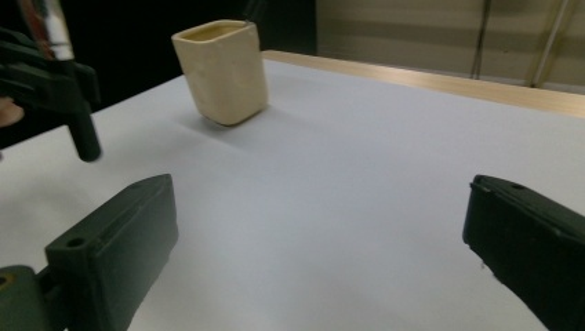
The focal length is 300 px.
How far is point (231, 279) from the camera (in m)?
0.210
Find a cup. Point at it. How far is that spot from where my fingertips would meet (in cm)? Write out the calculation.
Where the fingertips would meet: at (315, 182), depth ≈ 11.2 cm
Cup: at (218, 44), depth ≈ 32.2 cm
Ahead = object depth − fingertip depth = 32.2 − 11.2 = 21.0 cm
Right of the fingertips ≈ -8.8 cm
Down from the fingertips ≈ -13.6 cm
Distance = √(ahead² + right² + down²) = √(21.0² + (-8.8)² + (-13.6)²) = 26.5 cm
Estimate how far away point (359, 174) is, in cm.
27.7
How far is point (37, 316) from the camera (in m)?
0.046
